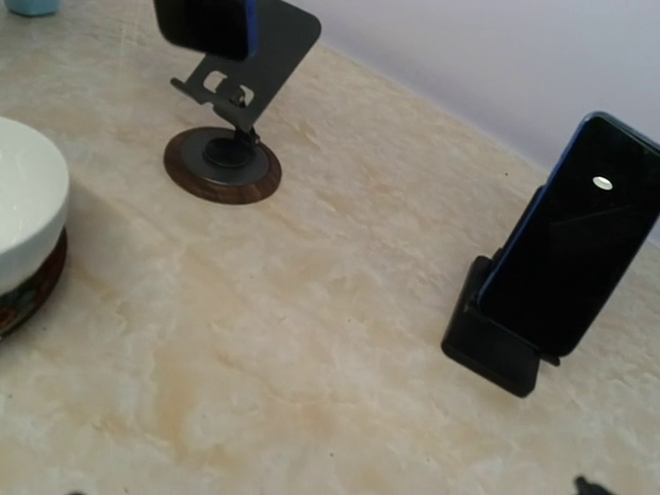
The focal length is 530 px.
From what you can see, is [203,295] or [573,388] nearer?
[203,295]

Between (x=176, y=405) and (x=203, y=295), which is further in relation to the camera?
(x=203, y=295)

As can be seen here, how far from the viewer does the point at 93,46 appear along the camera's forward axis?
1.600 feet

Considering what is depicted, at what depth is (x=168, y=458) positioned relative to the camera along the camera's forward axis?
23.8 centimetres

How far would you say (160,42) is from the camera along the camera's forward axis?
1.754ft

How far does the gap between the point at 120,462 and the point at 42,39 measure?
43.7cm

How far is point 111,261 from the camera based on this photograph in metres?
0.31

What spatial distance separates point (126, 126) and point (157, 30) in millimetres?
205

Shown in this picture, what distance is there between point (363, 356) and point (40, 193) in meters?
0.20

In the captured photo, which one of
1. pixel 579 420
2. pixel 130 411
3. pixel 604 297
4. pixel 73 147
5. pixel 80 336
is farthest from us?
pixel 73 147

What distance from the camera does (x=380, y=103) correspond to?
58.0 centimetres

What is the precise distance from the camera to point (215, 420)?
0.26 m

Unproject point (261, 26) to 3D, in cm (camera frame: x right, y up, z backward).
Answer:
(-4.5, 15.8, -35.8)

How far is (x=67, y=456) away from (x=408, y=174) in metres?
0.37

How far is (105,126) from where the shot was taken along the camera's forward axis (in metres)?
0.40

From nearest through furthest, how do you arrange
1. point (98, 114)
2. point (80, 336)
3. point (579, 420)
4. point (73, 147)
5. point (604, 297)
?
point (80, 336), point (604, 297), point (579, 420), point (73, 147), point (98, 114)

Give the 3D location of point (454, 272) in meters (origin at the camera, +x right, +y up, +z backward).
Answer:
(0.101, -0.020, -0.405)

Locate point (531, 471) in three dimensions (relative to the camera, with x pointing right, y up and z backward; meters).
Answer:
(0.126, -0.136, -0.294)

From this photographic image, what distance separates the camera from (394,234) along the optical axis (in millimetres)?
416

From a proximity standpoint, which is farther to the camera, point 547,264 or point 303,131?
point 303,131

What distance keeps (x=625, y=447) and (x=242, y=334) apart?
277 millimetres

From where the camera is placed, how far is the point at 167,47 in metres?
0.53

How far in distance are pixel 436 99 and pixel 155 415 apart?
1.765 feet
